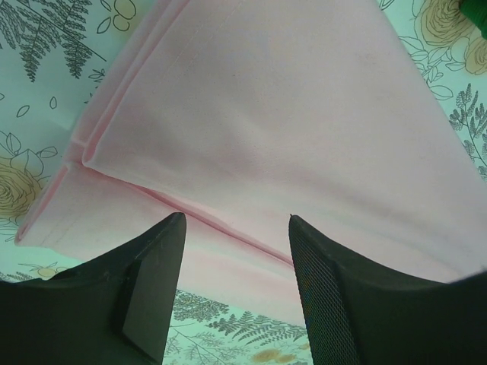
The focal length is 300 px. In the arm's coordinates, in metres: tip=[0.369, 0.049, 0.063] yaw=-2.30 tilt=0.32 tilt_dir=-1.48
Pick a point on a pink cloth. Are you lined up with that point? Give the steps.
Pink cloth: at (242, 114)
Spot straight below the gripper: (218, 169)
Offset right in the image ≈ 0.015 m
Offset up in the image ≈ 0.036 m
Image right, in the arm's axes = (cos(yaw), sin(yaw)) = (cos(-2.30), sin(-2.30)) = (-0.666, -0.746)
Image up, in the arm's axes = (-sin(yaw), cos(yaw)) = (0.746, -0.666)
Move = offset right × image right + offset up × image up = 0.015 × (-0.666, -0.746) + 0.036 × (0.746, -0.666) = (0.017, -0.035) m
New position = tip + move = (0.369, 0.049) + (0.017, -0.035) = (0.386, 0.014) m
Distance to move = √(0.017² + (-0.035)²) = 0.039 m
Lined up (within 0.02 m)? 0.039 ≥ 0.02, so no
